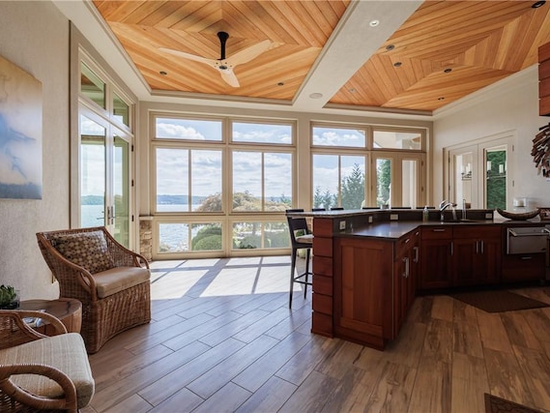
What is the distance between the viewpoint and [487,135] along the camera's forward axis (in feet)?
16.1

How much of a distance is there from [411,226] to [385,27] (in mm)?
2219

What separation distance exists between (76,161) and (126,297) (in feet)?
5.56

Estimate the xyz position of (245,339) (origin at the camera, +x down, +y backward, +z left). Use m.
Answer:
(1.13, -2.24, 0.25)

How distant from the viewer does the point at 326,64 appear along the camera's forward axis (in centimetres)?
372

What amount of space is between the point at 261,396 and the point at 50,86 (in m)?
3.25

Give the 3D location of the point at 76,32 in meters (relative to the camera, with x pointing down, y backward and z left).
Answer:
(-1.94, -3.03, 2.20)

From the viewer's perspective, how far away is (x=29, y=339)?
4.68 ft

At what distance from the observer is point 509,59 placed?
372cm

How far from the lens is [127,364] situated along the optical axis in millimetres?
1928

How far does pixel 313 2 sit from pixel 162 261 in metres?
4.77

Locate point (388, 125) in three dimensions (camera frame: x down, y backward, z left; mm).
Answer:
(-1936, -6237, -2715)

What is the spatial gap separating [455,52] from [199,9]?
3.41 m

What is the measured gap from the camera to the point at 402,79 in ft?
14.7

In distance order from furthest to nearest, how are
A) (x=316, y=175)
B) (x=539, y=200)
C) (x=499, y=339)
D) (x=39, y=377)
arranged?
(x=316, y=175) → (x=539, y=200) → (x=499, y=339) → (x=39, y=377)

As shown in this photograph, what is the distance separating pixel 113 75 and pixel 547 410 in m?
5.61

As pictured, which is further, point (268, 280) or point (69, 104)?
point (268, 280)

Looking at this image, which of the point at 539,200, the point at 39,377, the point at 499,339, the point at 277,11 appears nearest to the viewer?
the point at 39,377

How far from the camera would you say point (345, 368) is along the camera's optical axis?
1823mm

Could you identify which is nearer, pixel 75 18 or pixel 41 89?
pixel 41 89

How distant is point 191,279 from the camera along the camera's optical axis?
13.2 feet

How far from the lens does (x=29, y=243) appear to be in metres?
2.36
